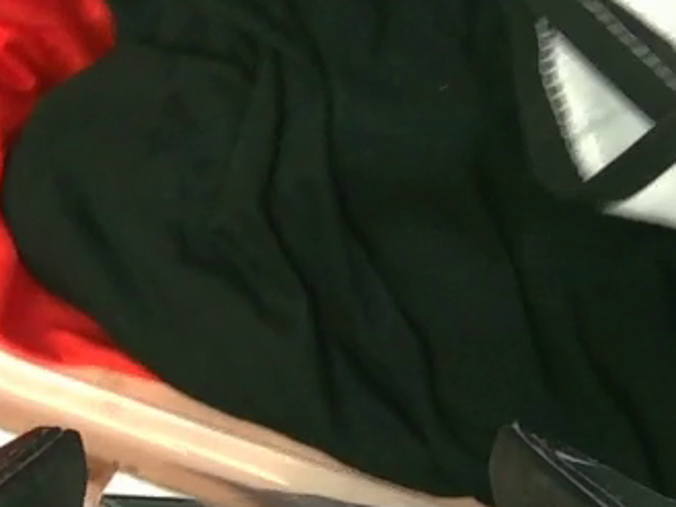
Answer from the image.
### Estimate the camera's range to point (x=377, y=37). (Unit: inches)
It's about 9.1in away.

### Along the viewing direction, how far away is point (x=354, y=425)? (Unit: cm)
I'd say 27.1cm.

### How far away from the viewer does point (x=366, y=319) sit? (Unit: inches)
I'd say 10.4in.

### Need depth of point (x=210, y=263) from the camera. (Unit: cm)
It's about 26.5cm away.

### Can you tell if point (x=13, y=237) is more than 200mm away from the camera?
Yes.

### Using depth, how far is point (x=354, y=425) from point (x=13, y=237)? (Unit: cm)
They're about 13.5cm apart.

